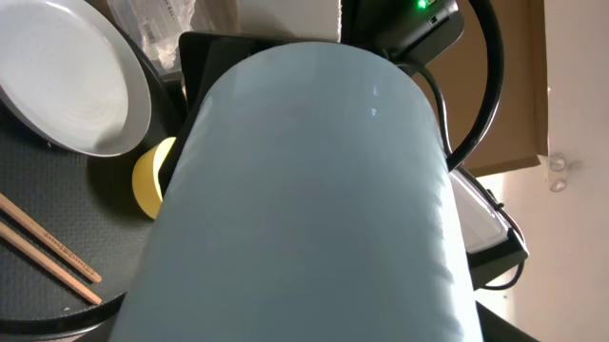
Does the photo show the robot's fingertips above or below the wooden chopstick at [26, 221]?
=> below
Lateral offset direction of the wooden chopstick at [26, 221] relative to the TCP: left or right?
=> left
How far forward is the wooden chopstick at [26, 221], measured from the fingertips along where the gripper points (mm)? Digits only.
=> 145
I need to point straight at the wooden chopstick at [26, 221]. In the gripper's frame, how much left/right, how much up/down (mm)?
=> left: 238 / down: 81
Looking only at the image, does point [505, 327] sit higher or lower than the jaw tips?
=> lower
